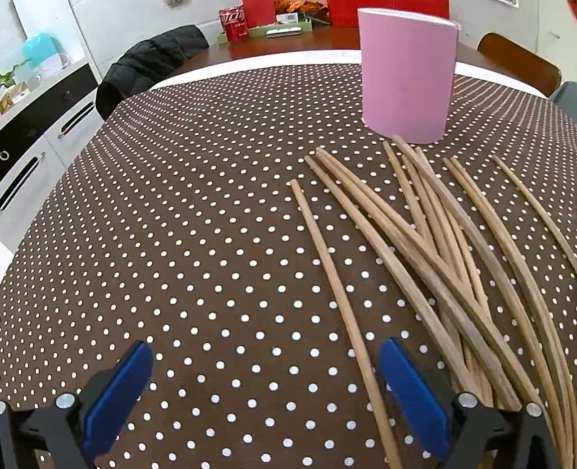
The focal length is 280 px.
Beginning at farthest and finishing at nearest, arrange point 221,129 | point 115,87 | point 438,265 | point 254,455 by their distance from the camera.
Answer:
point 115,87 > point 221,129 > point 438,265 > point 254,455

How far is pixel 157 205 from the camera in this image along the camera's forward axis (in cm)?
19.9

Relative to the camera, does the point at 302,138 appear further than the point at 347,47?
No

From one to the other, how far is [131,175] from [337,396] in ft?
0.821

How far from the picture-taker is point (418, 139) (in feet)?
0.687

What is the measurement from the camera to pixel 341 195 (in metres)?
0.172

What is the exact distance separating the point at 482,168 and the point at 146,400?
28.8cm

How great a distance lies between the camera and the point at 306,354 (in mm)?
120

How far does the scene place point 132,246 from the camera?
17.6 cm

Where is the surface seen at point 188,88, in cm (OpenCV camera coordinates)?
(-15.3, -23.9, 38.0)

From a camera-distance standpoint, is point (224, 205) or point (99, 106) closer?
point (224, 205)

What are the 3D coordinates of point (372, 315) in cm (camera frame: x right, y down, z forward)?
(4.2, 3.9, 12.8)

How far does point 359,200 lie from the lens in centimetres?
16.9

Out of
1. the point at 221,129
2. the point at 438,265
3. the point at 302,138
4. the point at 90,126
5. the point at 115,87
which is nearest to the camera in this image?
the point at 438,265

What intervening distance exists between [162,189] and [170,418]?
0.173 metres

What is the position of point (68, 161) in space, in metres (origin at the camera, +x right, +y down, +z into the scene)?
(-0.910, -0.340, 0.868)

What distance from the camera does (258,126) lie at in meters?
0.252

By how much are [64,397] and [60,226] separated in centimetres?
23.1

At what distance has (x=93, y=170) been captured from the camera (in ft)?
0.850

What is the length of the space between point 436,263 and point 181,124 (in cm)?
28.9

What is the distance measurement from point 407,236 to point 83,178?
32.9 centimetres

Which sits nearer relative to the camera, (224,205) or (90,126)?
(224,205)

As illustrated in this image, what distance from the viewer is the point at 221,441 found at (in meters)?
0.095
